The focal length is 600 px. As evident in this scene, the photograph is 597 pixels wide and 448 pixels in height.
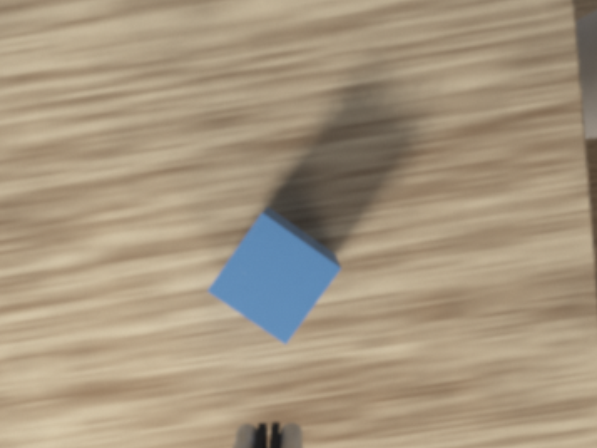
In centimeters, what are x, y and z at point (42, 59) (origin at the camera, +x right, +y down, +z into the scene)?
(-12.0, -7.7, 28.5)

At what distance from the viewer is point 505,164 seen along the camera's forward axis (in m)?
0.289

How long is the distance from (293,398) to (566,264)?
15.2cm

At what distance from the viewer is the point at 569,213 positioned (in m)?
0.291

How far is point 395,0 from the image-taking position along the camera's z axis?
0.926ft

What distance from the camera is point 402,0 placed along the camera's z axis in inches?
11.12

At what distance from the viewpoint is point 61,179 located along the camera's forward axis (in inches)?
11.43

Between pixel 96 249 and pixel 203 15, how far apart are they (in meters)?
0.123

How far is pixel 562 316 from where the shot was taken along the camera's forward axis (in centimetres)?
29.6

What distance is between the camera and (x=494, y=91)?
0.939ft

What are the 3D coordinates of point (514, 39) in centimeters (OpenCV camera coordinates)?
(10.1, -8.6, 28.4)

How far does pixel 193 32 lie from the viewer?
11.18 inches

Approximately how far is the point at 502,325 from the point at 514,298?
1.5cm
